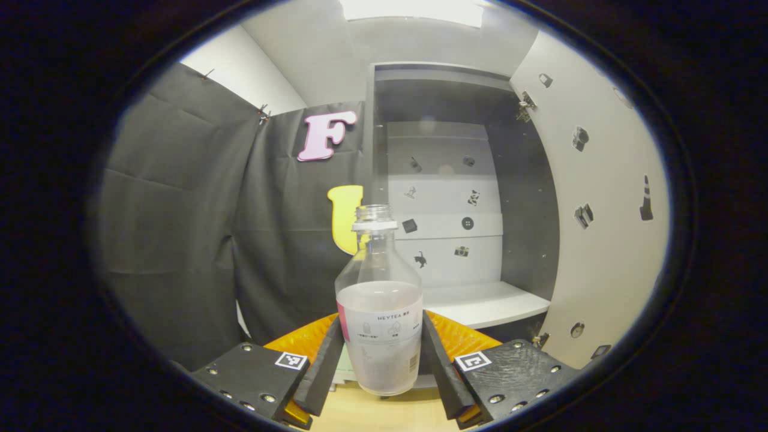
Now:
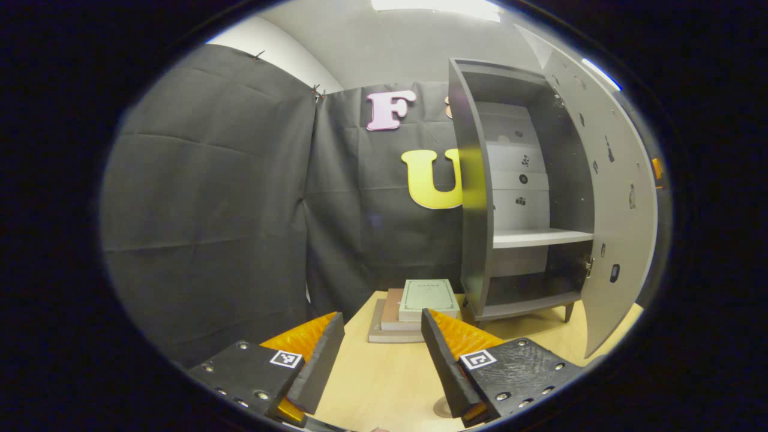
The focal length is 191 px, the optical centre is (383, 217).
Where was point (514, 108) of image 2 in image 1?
[467, 129]
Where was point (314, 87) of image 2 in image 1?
[261, 108]
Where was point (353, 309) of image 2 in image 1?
hidden
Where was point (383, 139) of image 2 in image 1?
[312, 171]
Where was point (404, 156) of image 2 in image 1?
[331, 193]
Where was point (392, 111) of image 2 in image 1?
[327, 138]
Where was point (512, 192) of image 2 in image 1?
[451, 241]
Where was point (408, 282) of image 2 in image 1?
hidden
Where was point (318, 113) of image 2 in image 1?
[257, 139]
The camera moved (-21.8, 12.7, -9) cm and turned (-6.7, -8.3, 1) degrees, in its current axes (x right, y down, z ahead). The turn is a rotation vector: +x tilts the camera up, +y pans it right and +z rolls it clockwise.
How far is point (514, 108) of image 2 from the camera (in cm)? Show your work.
Same point in image 1: (467, 129)
Lens distortion: too large to triangulate
Depth by eye ≈ 59.6 cm
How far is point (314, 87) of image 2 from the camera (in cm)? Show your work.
Same point in image 1: (261, 108)
Lens distortion: too large to triangulate
Depth by eye ≈ 102.4 cm
